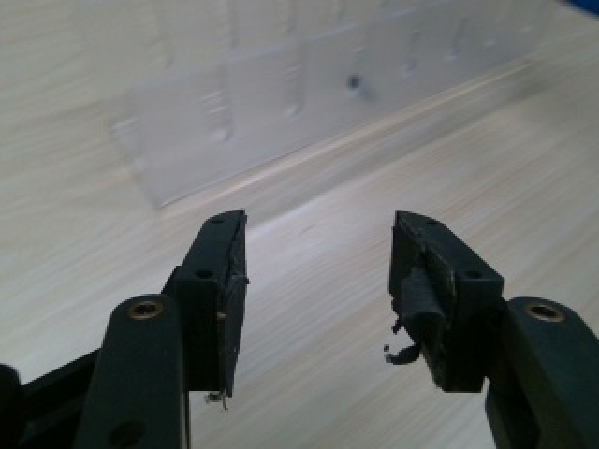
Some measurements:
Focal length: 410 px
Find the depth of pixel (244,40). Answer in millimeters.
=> About 233 millimeters
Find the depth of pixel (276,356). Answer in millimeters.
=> About 160 millimeters
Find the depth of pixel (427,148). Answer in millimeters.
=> About 241 millimeters
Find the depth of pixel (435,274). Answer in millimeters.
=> About 84 millimeters
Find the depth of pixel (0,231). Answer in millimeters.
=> About 180 millimeters
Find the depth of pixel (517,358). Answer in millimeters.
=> About 66 millimeters
